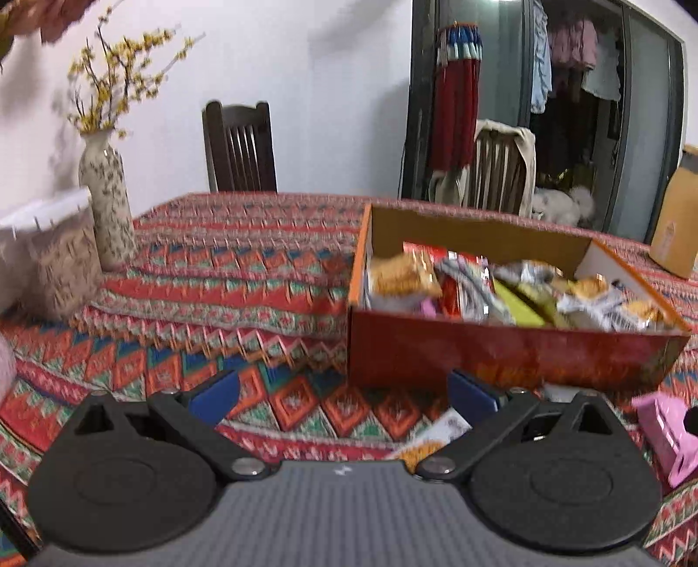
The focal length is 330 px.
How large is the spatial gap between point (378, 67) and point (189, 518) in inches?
79.75

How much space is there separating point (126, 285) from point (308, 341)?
0.247m

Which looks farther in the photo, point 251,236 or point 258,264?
point 251,236

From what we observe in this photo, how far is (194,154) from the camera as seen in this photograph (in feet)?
2.356

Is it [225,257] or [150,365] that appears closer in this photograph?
[150,365]

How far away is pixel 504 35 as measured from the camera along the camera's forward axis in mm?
1418

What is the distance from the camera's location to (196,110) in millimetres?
677

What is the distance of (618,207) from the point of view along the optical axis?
180.3 cm

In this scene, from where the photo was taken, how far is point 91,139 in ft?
0.964

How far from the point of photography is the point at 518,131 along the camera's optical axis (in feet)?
4.479

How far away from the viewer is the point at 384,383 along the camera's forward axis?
8.78 inches

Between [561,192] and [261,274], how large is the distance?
12.915 feet

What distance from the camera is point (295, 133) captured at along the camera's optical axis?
1.549 metres

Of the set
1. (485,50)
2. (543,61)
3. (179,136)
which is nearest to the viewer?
(179,136)

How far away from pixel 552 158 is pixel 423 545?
4070 millimetres

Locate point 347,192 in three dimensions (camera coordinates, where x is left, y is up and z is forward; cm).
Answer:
(-1.7, 60.0, 192.9)

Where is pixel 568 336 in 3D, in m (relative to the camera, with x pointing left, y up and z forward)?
(-0.150, -0.030, 0.180)

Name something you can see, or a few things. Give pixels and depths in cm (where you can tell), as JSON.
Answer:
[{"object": "basket", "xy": [47, 253]}, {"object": "packet", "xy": [431, 441], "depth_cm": 18.0}, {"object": "vase", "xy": [107, 196], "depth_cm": 33.1}]
